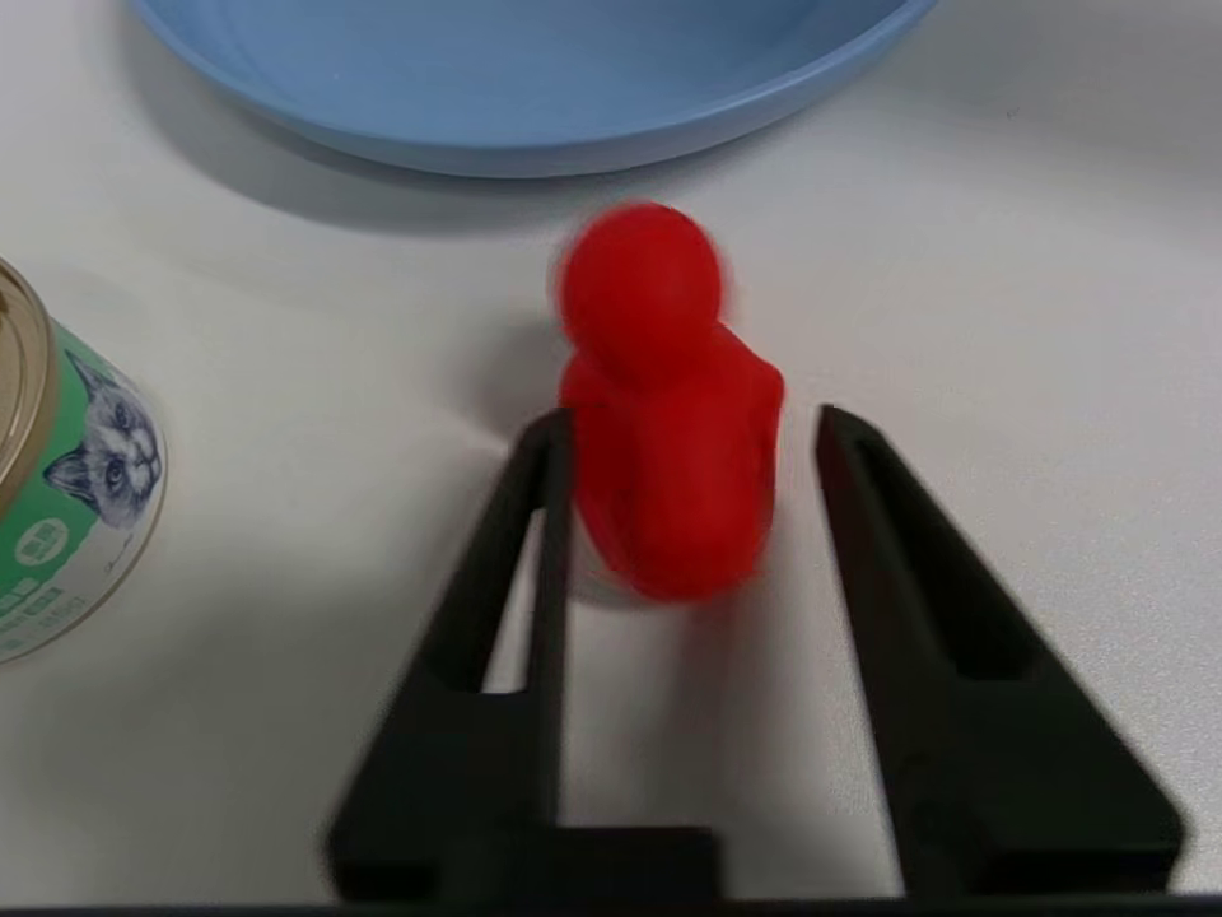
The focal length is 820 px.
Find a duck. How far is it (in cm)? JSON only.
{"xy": [662, 420], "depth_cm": 11.0}
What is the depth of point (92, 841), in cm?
12.7
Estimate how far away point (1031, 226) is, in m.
0.16
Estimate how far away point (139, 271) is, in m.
0.17
